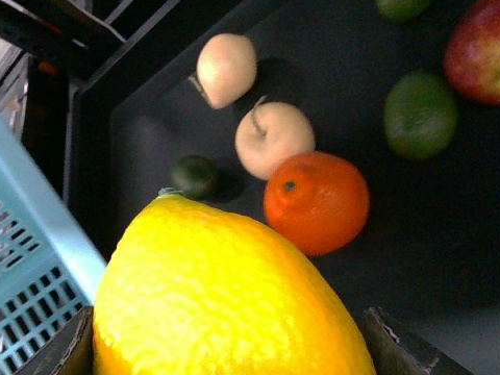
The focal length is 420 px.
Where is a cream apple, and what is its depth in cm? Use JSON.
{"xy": [274, 141], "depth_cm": 42.6}
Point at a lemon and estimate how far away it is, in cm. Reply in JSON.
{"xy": [238, 340], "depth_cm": 7.3}
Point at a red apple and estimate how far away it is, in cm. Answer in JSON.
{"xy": [493, 43], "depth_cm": 30.0}
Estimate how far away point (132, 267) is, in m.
0.088
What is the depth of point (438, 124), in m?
0.343
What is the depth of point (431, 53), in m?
0.392
